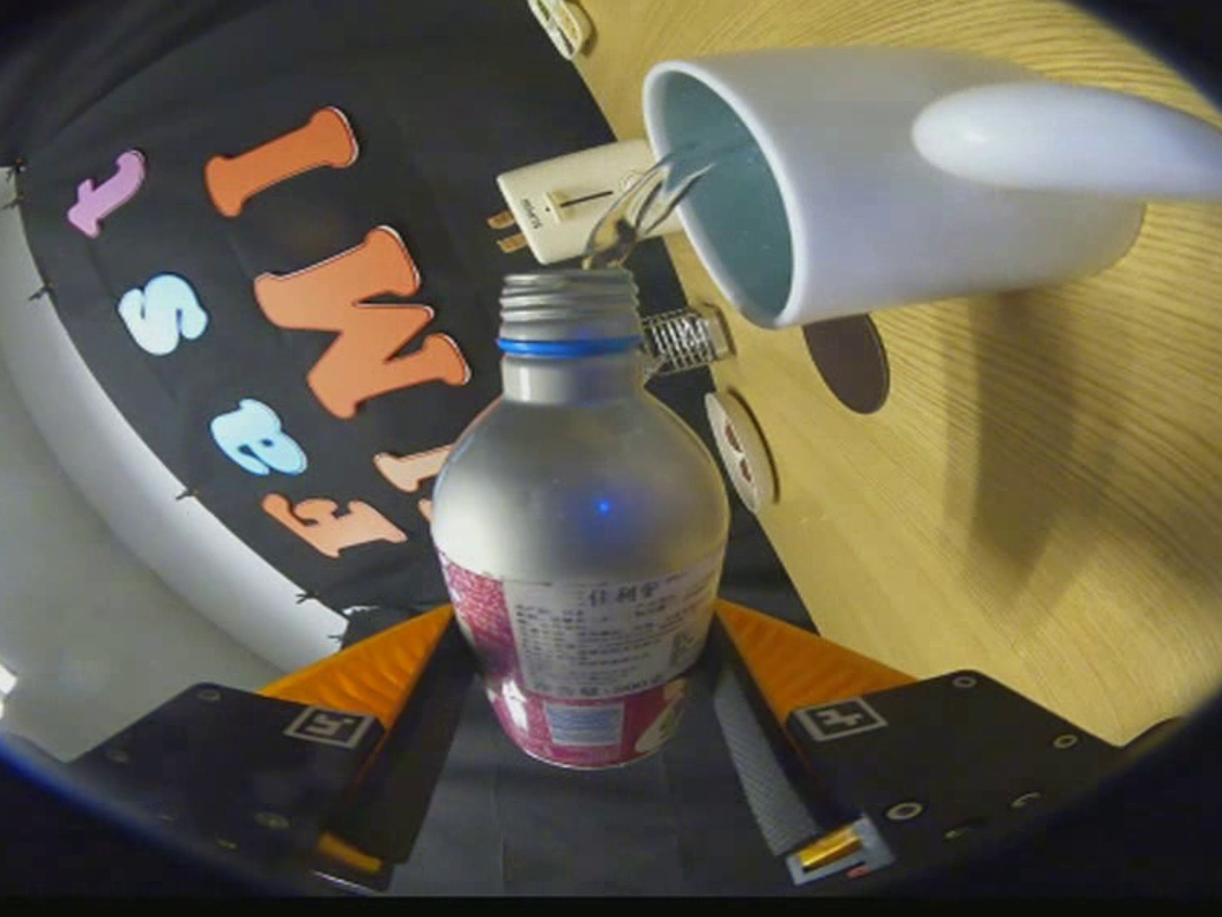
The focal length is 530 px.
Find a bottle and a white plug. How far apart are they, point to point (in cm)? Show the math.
Bottle: at (577, 499), depth ≈ 9.4 cm
White plug: at (563, 191), depth ≈ 46.5 cm
Gap across the image ≈ 26.9 cm
Depth gap = 46.5 − 9.4 = 37.1 cm
Total distance = √(gap across the image² + depth gap²) = √(26.9² + 37.1²) = 45.8 cm
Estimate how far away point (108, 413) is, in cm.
111.7
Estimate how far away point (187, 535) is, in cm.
140.5
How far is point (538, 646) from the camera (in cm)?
10.2
